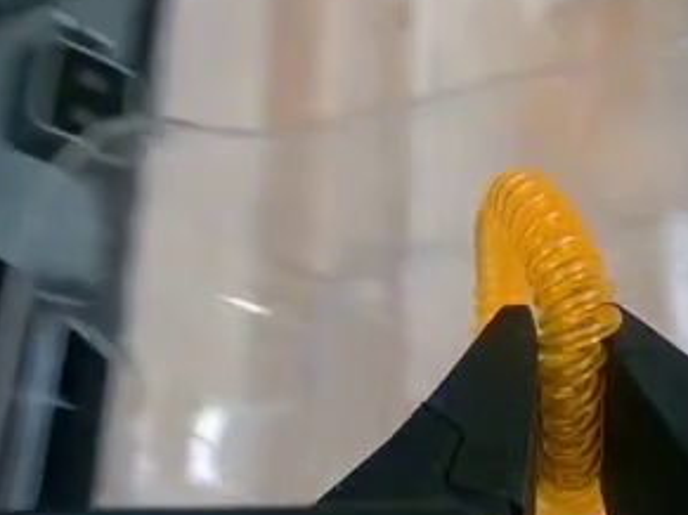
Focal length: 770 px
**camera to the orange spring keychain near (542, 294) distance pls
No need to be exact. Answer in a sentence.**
The camera sees the orange spring keychain near (542, 294) at a depth of 10 cm.

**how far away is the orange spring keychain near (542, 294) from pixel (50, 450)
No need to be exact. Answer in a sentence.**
The vector from pixel (50, 450) to the orange spring keychain near (542, 294) has a length of 28 cm.

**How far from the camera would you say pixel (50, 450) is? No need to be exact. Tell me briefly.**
In camera coordinates, pixel (50, 450) has a depth of 34 cm.

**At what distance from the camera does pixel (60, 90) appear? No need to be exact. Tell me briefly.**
From the lens, pixel (60, 90) is about 34 cm away.

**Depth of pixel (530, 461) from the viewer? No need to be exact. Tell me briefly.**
The depth of pixel (530, 461) is 7 cm.

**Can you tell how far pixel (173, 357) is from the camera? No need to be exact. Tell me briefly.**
Pixel (173, 357) sits 33 cm from the camera.

